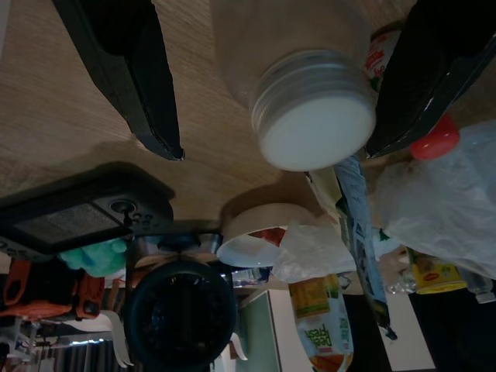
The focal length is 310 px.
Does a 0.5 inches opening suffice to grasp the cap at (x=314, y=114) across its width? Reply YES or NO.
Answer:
NO
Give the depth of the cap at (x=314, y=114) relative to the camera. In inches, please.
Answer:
3.0 inches
